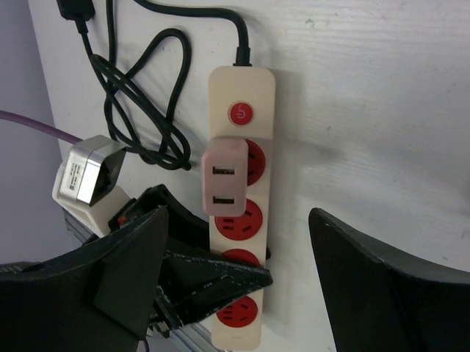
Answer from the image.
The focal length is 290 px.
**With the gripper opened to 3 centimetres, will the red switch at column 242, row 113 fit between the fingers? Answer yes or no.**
yes

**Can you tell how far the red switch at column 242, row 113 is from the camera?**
193 millimetres

